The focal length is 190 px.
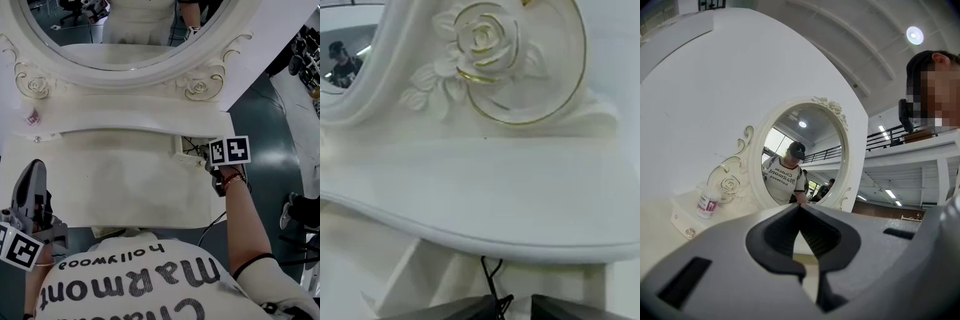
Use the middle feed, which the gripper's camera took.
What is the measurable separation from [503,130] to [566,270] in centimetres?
15.2

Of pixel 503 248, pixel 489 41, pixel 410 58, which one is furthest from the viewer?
pixel 410 58

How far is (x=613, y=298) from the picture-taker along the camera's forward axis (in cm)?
6.7

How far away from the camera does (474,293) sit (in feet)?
0.462

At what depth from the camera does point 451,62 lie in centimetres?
18.5

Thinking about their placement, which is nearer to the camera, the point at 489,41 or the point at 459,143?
the point at 489,41

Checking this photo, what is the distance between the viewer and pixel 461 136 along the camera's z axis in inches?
9.03

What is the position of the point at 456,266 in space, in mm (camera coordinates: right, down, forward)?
(-25, 99, 162)

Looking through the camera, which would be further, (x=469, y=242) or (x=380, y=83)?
(x=380, y=83)

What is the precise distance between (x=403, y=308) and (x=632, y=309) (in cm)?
18.6

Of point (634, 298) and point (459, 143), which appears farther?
point (459, 143)

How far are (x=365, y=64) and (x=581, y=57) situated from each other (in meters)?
0.228

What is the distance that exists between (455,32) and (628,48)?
0.516 feet

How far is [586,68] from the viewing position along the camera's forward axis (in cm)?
13.7

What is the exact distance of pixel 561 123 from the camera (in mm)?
172

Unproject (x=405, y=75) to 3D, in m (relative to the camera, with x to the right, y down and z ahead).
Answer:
(-0.085, -0.097, 0.212)

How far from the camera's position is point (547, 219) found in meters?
0.103

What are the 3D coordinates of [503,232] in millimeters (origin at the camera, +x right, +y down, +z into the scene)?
(13, 42, 104)

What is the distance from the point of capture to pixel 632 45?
13.5 centimetres

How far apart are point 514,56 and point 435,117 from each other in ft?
0.386

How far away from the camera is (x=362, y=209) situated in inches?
6.74

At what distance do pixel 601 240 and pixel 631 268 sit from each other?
4.05 inches

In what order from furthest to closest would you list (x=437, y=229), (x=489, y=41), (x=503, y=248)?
(x=489, y=41)
(x=437, y=229)
(x=503, y=248)
